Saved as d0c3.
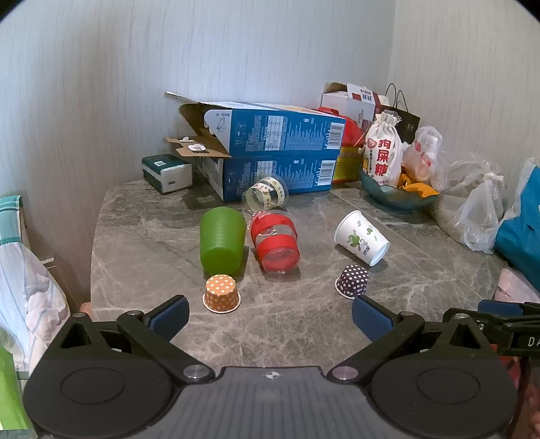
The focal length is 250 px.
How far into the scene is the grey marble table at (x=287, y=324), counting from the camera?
Close to 291mm.
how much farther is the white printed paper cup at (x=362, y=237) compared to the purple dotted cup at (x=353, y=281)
Around 56mm, I think.
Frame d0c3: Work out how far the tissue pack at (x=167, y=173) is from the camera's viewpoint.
About 530mm from the camera.
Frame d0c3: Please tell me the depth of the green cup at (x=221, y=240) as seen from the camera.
Approximately 327mm.
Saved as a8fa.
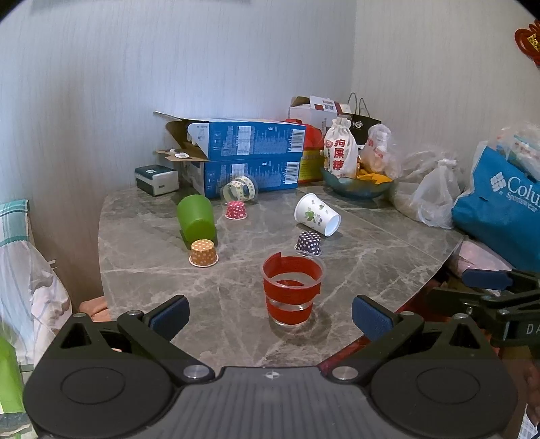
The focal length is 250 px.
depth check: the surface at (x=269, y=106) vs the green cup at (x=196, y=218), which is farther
The surface at (x=269, y=106).
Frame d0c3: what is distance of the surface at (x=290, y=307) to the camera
Depth: 315mm.
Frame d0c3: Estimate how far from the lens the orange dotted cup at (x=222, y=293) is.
About 287mm.
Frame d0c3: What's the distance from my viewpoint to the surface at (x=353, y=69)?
Roughly 782mm from the viewpoint.
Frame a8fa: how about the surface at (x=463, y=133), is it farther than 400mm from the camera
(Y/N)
Y
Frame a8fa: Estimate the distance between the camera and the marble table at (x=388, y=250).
Around 477mm.
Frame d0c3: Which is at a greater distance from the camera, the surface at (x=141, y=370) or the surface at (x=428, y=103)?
The surface at (x=428, y=103) is further.
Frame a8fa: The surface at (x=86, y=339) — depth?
Estimated at 72mm.
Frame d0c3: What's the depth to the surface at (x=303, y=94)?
The depth is 754mm.
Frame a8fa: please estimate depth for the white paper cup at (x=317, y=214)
Depth: 490mm.
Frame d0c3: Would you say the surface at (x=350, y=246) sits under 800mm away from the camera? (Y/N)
Y
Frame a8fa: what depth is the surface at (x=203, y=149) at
Close to 565mm.
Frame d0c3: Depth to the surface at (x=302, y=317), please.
301mm or so.
